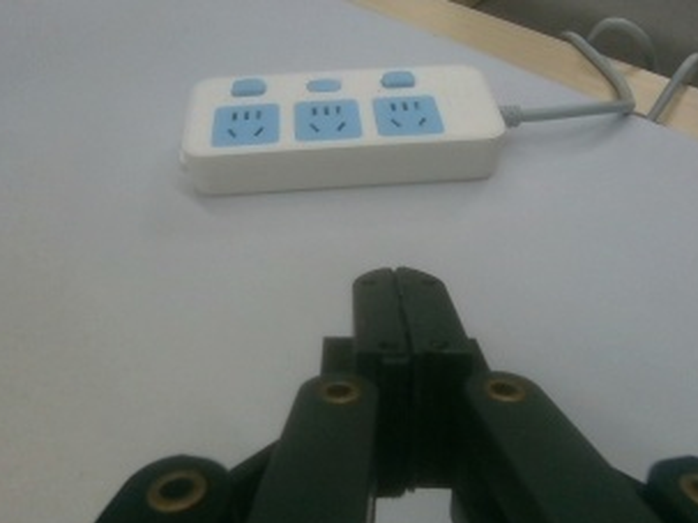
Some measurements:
At its longest, the power strip at <346, 125> measures roughly 16.4 cm.
